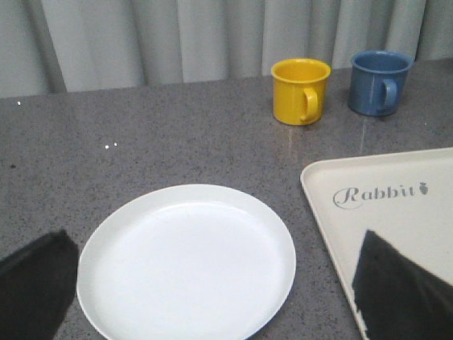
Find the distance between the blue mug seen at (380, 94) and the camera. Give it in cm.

~51.4 centimeters.

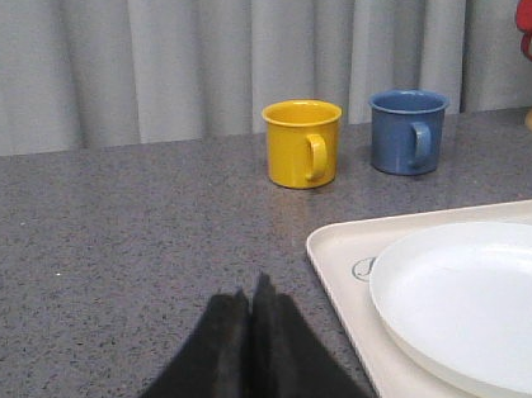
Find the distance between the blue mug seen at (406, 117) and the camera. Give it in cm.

~58.2 centimeters.

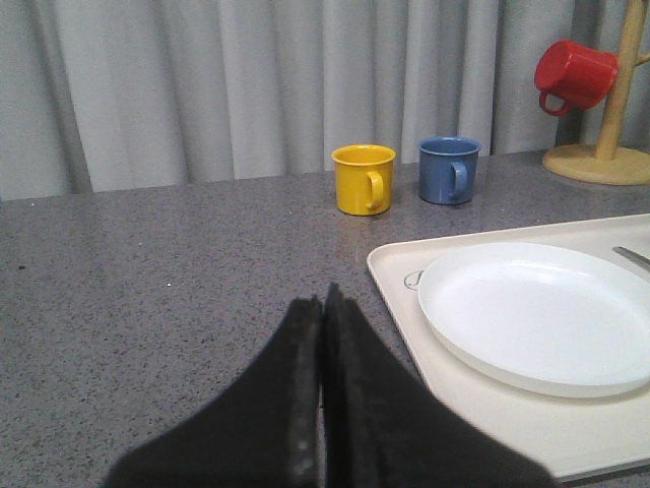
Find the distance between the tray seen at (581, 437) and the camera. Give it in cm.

~29.0 centimeters.

